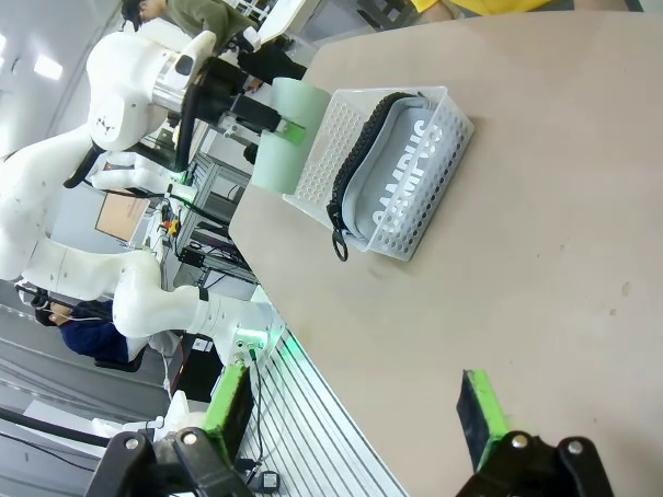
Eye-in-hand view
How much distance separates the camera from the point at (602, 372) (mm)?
approximately 253 mm
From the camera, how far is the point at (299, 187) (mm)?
approximately 679 mm
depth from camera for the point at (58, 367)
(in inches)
approximately 111.6 in
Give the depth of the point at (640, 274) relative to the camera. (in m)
approximately 0.251 m
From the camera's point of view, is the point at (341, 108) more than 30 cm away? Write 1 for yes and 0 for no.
1
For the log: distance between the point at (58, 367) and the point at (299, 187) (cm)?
approximately 341.7 cm
